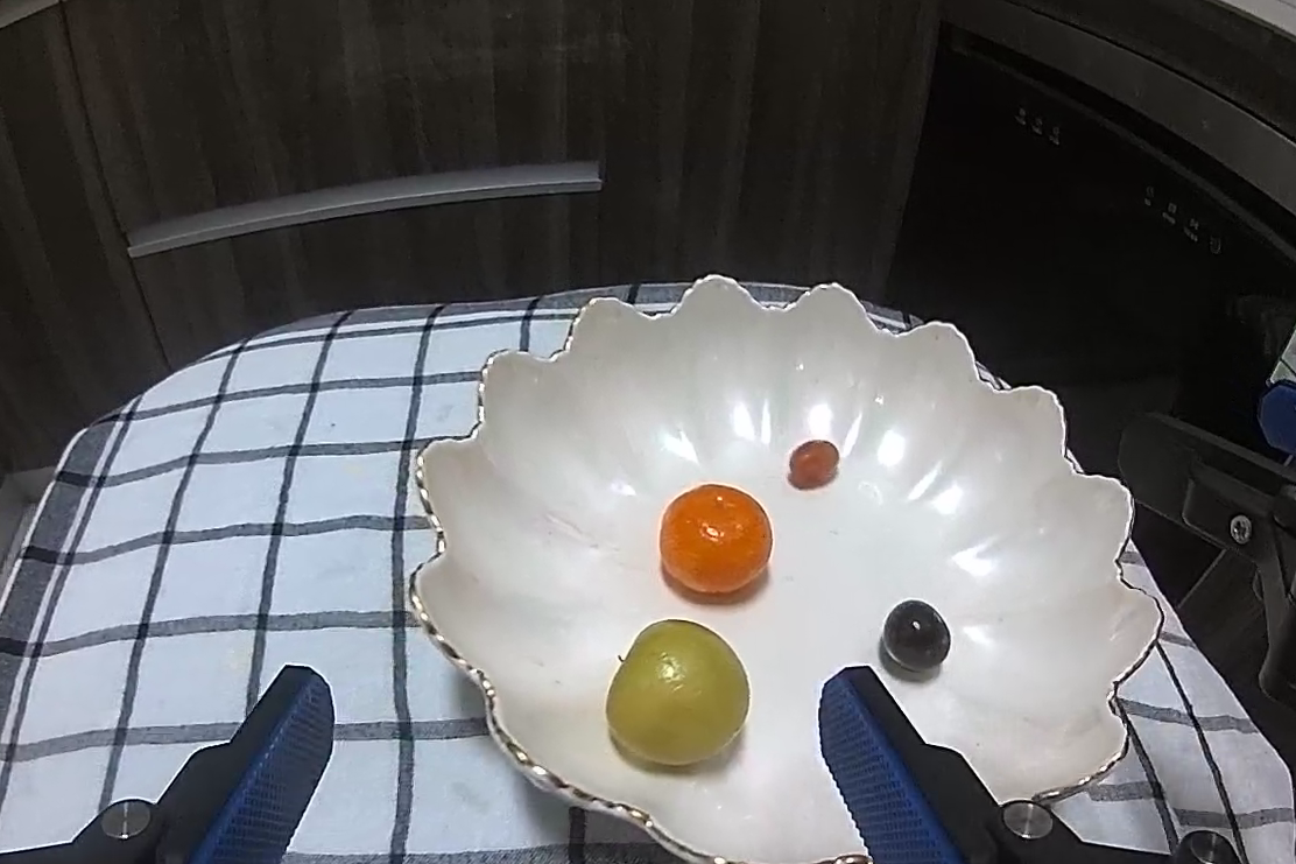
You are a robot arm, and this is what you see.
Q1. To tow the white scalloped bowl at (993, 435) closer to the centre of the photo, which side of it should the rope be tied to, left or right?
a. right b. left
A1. b

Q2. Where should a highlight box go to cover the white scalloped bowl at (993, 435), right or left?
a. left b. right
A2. b

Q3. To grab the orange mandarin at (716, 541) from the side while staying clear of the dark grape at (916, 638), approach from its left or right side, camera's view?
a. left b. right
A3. a

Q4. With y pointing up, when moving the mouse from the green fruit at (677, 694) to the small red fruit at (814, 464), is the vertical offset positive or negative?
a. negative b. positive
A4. b

